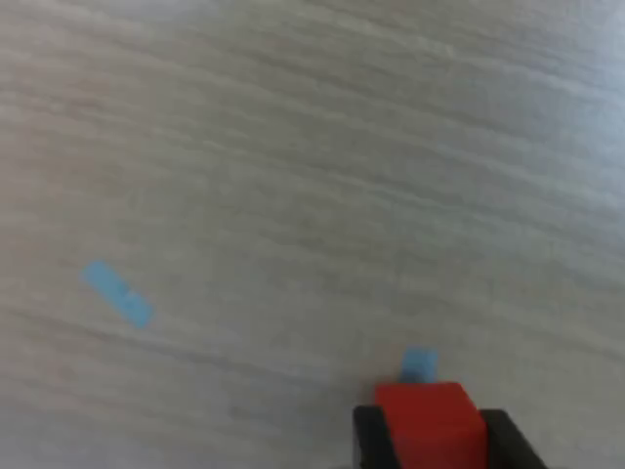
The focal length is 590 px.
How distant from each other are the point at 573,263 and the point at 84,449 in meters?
0.159

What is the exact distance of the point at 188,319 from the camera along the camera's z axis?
178mm

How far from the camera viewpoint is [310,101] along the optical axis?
164mm

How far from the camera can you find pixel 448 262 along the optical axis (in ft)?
0.578

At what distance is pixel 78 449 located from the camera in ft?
0.612

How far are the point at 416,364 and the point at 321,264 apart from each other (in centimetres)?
4.3

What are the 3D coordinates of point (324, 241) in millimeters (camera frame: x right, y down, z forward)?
(4, 2, 174)

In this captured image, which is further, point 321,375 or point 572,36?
point 321,375

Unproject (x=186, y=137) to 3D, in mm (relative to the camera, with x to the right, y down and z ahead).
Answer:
(-35, -27, 166)

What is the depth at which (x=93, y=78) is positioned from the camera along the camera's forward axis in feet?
0.530

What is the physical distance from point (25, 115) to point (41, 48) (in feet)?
0.061

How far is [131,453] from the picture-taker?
0.187 m

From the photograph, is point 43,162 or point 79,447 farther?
point 79,447

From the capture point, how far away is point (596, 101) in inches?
6.56

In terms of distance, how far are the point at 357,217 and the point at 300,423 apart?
0.222ft

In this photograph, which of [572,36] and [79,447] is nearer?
[572,36]

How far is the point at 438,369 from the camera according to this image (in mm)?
184

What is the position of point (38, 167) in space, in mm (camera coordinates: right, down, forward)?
(-75, -19, 166)

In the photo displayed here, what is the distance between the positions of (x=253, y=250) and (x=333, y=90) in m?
0.051

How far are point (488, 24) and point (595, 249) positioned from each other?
7.2cm

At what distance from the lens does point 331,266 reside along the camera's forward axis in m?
0.175
